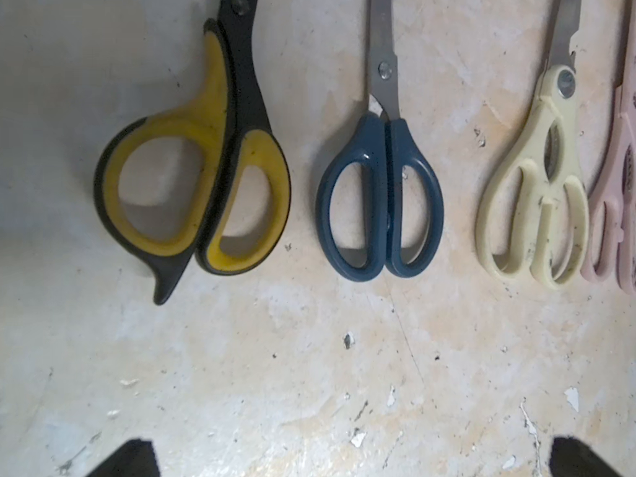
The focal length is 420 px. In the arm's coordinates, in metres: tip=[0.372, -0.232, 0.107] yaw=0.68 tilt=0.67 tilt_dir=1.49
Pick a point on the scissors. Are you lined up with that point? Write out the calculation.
Scissors: pixel (220, 119)
Going straight down, the gripper lands at: (257, 353)
Error right in the image ≈ -0.017 m
Error up in the image ≈ 0.087 m
Image right, in the arm's axes = (cos(yaw), sin(yaw)) = (cos(0.68), sin(0.68)) = (0.778, 0.629)
Image up, in the arm's axes = (-sin(yaw), cos(yaw)) = (-0.629, 0.778)
Move = error right × image right + error up × image up = -0.017 × (0.778, 0.629) + 0.087 × (-0.629, 0.778) = (-0.068, 0.057) m
New position = tip + move = (0.372, -0.232) + (-0.068, 0.057) = (0.304, -0.175) m
Distance to move = √((-0.068)² + 0.057²) = 0.089 m
Lined up (within 0.02 m)? 0.089 ≥ 0.02, so no
